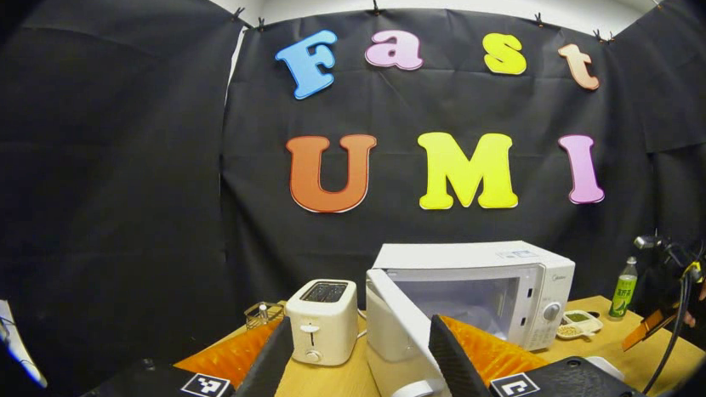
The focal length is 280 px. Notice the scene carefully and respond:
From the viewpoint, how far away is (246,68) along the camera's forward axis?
0.955m

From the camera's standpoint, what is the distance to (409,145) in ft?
2.836

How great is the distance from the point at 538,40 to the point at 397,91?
2.428 ft

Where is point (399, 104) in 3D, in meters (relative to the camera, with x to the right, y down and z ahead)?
(0.156, -0.371, 0.878)

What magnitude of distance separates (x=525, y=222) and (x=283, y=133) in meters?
0.896

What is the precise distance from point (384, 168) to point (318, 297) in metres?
0.525

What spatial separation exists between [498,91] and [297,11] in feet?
4.003

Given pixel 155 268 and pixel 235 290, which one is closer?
pixel 155 268

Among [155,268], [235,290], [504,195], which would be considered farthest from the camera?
[235,290]

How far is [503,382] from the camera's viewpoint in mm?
59

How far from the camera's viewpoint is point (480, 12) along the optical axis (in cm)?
82.6

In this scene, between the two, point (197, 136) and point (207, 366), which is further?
point (197, 136)

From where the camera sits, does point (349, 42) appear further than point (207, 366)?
Yes

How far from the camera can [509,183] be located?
2.583 ft

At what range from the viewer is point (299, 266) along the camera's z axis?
0.876 m

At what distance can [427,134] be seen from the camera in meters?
0.858

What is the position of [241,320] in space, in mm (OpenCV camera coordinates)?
(-440, 532, 901)

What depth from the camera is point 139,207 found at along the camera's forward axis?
2.023ft

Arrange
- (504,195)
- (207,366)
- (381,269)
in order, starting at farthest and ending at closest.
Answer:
(504,195)
(381,269)
(207,366)

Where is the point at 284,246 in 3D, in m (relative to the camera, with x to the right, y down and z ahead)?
(-0.233, 0.181, 0.886)

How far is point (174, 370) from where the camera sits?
64mm

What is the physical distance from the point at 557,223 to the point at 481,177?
1.094ft

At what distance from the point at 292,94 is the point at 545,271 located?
3.212 ft
